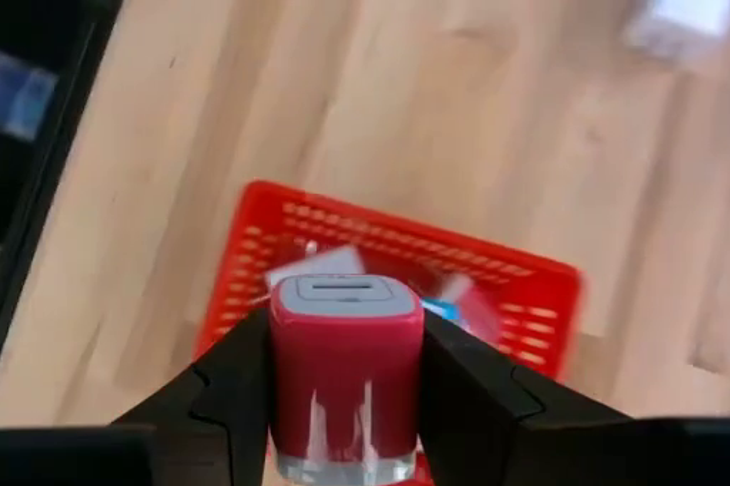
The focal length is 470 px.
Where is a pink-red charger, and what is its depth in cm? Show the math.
Location: (345, 378)
Opposite edges: (274, 391), (417, 391)
Span in pixels = 417 − 274 = 143 px
Physical span ≈ 2.6 cm
Distance from the camera = focal length × physical span ÷ span in pixels = 470 × 2.6 ÷ 143 = 8.5 cm
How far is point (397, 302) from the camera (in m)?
0.09
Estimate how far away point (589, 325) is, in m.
0.25
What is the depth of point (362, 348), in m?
0.08
